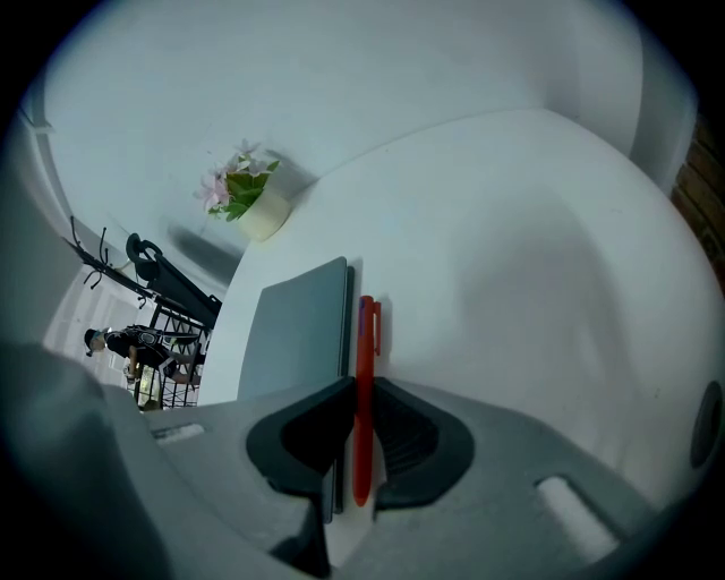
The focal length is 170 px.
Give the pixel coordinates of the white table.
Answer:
(534,261)

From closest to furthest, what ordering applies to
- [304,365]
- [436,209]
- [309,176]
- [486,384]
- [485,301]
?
[486,384] < [485,301] < [304,365] < [436,209] < [309,176]

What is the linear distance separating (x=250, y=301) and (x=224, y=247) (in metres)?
0.640

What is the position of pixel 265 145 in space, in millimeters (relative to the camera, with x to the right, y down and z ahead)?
(-237, -350, 306)

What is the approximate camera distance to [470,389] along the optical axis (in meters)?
0.083

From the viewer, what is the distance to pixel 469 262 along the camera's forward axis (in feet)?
0.385

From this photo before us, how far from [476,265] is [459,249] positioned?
20mm

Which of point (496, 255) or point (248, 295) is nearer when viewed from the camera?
point (496, 255)

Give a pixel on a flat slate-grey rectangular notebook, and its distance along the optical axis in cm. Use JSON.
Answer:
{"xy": [296, 327], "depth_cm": 15.6}

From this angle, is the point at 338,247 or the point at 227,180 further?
the point at 227,180

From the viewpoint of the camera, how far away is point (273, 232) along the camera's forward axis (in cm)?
36.1

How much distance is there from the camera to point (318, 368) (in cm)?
12.5

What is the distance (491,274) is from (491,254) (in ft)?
0.059

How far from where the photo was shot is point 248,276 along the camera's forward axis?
13.05 inches

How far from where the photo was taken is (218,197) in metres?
0.242

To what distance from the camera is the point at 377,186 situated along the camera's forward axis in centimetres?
23.0

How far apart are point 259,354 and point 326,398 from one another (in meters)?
0.137

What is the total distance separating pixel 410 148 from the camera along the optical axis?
0.244 m

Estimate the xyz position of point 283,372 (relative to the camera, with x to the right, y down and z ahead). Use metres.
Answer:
(-0.074, 0.075, 0.140)
